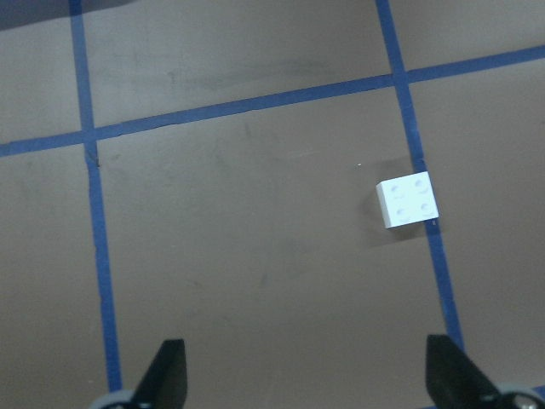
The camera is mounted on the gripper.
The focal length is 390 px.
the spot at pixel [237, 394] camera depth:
27 centimetres
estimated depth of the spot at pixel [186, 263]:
29 centimetres
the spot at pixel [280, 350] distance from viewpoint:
28 centimetres
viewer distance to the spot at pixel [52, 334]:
28 centimetres
